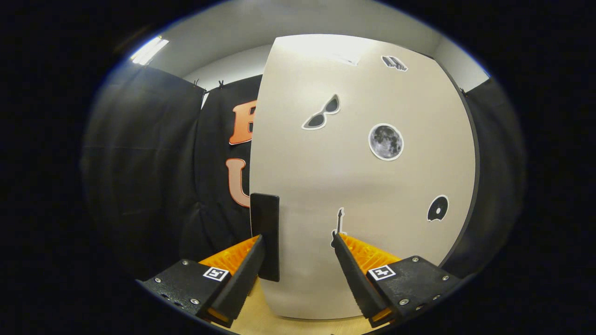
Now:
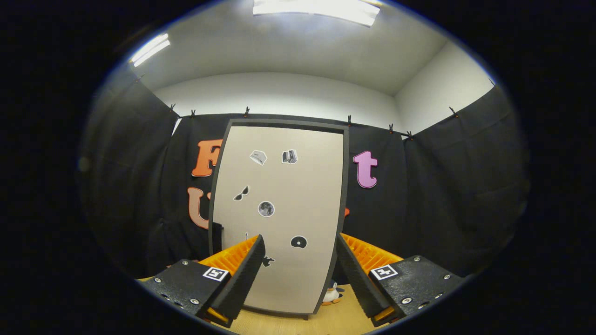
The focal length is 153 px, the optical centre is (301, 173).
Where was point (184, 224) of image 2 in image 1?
[224, 205]
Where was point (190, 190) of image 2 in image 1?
[229, 162]
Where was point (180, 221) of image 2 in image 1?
[220, 202]
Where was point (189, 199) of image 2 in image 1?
[229, 173]
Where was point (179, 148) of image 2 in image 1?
[211, 119]
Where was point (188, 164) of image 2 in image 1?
[224, 133]
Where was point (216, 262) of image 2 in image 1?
on the gripper
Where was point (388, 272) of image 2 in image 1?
on the gripper
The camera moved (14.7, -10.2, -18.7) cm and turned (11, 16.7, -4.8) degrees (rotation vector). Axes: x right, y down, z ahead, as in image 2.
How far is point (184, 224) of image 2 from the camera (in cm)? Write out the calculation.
Same point in image 1: (224, 205)
Lens distortion: too large to triangulate
Depth: about 73.6 cm
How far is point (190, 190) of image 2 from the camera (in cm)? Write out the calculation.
Same point in image 1: (229, 162)
Lens distortion: too large to triangulate
Depth: about 79.8 cm
